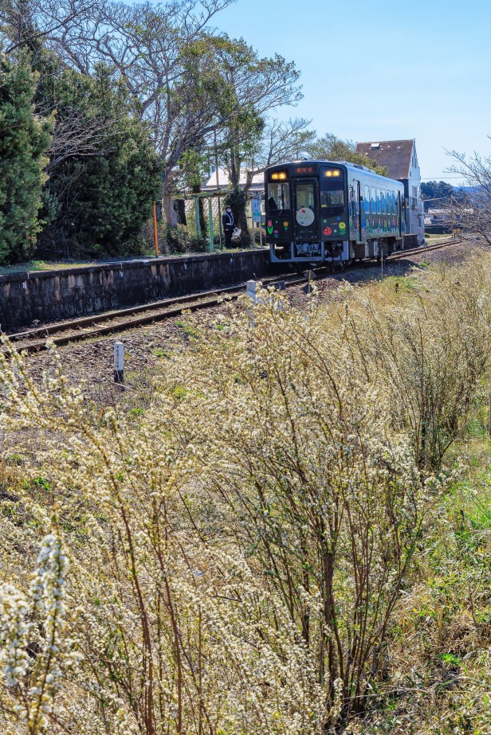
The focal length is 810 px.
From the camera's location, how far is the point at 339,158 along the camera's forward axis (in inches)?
1749

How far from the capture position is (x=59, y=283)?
1413 centimetres

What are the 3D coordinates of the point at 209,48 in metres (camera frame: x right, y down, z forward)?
(-1.26, -11.13, 27.88)

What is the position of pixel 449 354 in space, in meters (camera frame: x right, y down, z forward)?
(1.75, -0.11, 6.86)

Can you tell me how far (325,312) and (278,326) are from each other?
7.19 ft

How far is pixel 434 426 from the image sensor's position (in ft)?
21.1

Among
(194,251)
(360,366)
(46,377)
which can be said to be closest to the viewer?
(46,377)

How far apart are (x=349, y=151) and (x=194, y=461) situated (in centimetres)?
4461

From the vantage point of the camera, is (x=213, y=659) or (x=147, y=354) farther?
(x=147, y=354)

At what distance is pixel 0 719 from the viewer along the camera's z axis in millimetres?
2959

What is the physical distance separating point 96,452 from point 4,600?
0.93m

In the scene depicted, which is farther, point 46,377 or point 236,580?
point 236,580

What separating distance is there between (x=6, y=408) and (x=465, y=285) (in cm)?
1003

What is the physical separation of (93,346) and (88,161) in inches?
488

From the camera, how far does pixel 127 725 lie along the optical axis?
7.54 ft

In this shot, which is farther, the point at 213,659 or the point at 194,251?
the point at 194,251

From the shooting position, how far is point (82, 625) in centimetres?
272

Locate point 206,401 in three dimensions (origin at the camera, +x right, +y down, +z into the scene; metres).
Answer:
(-0.18, 0.16, 3.70)

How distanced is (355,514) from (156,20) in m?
26.5

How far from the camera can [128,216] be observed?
22.5 metres

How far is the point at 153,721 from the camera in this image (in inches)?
101

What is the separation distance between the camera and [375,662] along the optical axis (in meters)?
3.55

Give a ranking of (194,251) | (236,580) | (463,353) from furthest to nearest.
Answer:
1. (194,251)
2. (463,353)
3. (236,580)
